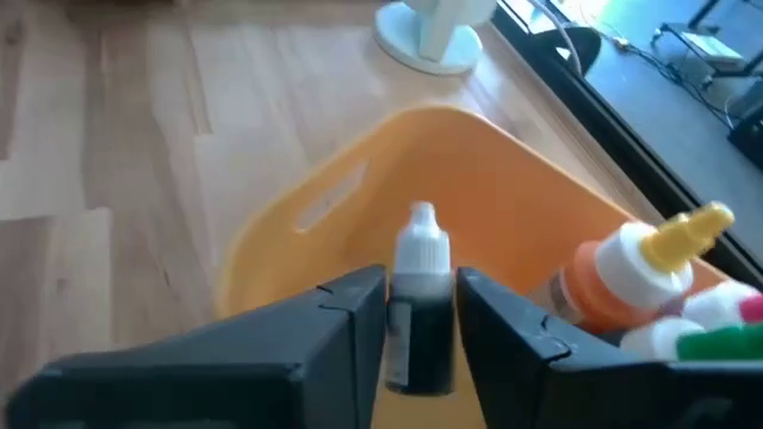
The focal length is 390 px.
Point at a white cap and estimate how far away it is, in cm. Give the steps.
Position in the image: (422, 254)
Endpoints: (397, 237), (447, 237)
Span in the image = 447 − 397 = 50 px
True span ≈ 1.4 cm
Distance from the camera = focal length × true span / span in the image = 390 × 1.4 / 50 = 10.9 cm
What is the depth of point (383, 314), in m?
0.092
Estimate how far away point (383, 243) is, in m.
0.212
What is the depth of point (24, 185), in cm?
19.2
